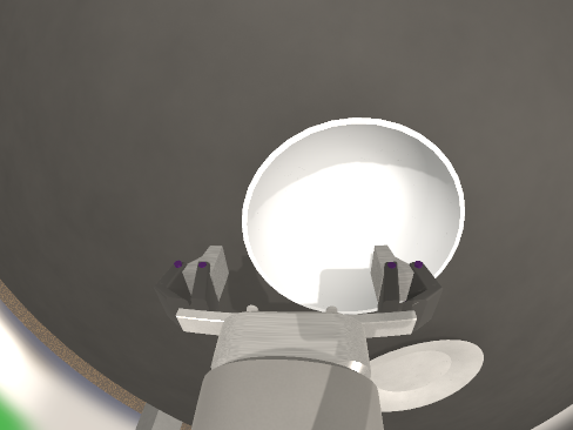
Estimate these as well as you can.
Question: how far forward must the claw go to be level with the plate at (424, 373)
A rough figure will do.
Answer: 1in

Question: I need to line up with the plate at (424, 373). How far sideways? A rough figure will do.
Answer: 6in to the right

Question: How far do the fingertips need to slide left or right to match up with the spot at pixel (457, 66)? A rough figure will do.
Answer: 4in to the right

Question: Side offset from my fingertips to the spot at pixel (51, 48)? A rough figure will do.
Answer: 8in to the left

